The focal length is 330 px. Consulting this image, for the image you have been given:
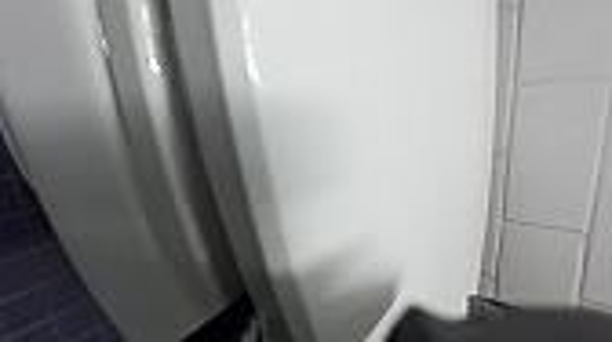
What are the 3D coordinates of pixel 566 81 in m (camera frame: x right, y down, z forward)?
(0.273, -0.102, 0.335)

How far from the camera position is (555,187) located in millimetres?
357

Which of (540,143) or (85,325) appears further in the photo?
(85,325)

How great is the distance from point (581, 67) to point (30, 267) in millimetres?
700

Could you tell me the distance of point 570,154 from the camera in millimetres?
344

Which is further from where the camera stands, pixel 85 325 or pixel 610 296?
pixel 85 325

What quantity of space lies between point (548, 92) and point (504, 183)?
0.355ft

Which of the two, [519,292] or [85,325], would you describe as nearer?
[519,292]

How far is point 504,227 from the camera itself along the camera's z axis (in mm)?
395

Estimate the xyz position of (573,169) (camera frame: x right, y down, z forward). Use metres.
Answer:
(0.289, -0.012, 0.345)

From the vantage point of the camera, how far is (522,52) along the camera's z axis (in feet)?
1.160

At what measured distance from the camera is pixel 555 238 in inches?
14.38

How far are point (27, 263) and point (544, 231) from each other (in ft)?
2.147

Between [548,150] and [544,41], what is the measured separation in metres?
0.115

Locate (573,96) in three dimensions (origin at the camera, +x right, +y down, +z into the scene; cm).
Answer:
(28.0, -8.6, 33.4)

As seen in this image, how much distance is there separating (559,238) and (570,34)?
0.709ft

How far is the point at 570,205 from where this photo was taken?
13.87 inches

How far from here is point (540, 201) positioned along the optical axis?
0.368 m

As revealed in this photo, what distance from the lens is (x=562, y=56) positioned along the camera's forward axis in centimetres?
33.4

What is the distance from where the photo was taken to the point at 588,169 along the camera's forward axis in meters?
0.337

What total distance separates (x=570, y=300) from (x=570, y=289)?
14mm
